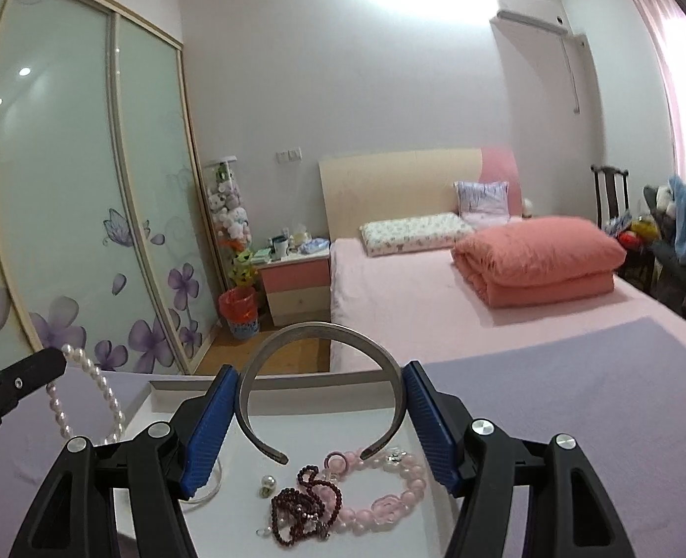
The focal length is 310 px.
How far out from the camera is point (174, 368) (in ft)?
4.761

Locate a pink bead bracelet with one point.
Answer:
[386,493]

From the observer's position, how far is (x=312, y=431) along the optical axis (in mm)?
270

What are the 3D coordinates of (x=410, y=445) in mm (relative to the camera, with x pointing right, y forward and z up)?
(61, 233, -143)

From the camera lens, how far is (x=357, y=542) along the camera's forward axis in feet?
0.506

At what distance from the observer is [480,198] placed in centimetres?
191.0

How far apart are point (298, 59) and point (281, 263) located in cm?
148.2

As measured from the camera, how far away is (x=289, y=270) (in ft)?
6.241

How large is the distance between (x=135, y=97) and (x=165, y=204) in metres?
0.692

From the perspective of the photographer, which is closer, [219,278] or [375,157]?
[375,157]

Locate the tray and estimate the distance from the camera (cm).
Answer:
(149,414), 29.3 cm

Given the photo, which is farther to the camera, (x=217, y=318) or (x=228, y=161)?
(x=217, y=318)

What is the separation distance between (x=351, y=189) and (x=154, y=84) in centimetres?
152.1

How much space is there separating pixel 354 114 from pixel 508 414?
2.093 meters

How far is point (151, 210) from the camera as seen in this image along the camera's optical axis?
4.574ft

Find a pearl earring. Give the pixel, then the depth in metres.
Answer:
[268, 483], 0.210 metres

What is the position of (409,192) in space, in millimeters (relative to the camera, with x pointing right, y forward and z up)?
(464, 2022, 593)

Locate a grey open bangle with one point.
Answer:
[322, 344]

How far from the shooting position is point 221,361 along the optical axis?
170.4 centimetres

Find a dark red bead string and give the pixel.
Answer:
(307,508)

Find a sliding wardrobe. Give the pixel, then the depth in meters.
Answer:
[74,215], 0.845 meters

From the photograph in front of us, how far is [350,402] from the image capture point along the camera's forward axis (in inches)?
11.89

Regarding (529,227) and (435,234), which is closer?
(529,227)
